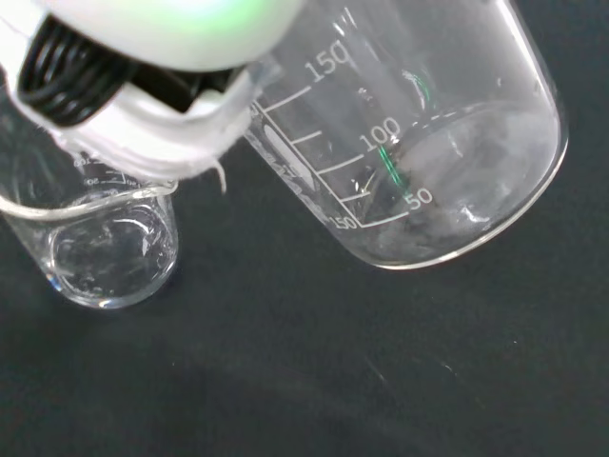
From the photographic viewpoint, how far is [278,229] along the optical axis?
0.311m

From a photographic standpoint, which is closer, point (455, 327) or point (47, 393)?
point (47, 393)

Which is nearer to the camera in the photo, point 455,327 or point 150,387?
point 150,387

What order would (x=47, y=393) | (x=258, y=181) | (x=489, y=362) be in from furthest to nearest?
(x=258, y=181)
(x=489, y=362)
(x=47, y=393)

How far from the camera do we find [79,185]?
29.5 centimetres

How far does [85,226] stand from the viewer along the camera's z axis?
0.949 ft

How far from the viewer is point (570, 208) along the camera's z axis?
34.2cm

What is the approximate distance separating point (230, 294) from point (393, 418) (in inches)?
3.84

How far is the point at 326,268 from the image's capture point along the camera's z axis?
11.96 inches

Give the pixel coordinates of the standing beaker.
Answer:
(106, 248)

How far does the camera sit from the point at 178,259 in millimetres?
296

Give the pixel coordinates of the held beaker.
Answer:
(428, 143)

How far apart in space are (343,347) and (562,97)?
23.0cm

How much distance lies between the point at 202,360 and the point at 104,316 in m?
0.051

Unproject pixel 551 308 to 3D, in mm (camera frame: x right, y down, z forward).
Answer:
(129, 42, 310)

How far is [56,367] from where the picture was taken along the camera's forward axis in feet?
0.864

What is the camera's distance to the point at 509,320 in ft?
0.995

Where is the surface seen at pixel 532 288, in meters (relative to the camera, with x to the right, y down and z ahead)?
(0.121, 0.032, 0.314)

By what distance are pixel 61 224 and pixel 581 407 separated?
27.0cm
